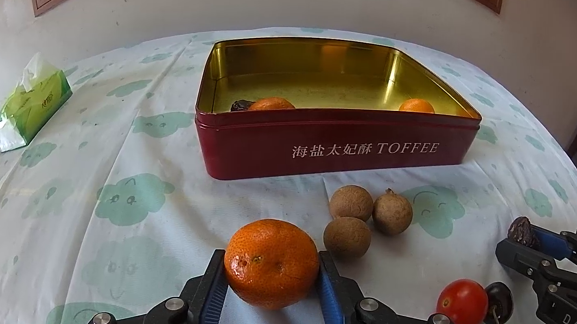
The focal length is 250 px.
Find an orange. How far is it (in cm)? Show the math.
Position in the image: (270, 258)
Opposite edges: (225, 251), (316, 275)
Size in the image = √((316 − 225)² + (275 − 251)²) = 94 px
True size ≈ 3.9 cm
Depth = focal length × true size ÷ size in the image = 250 × 3.9 ÷ 94 = 10.4 cm
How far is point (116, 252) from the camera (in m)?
0.129
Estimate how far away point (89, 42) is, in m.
0.507
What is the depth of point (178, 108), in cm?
23.6
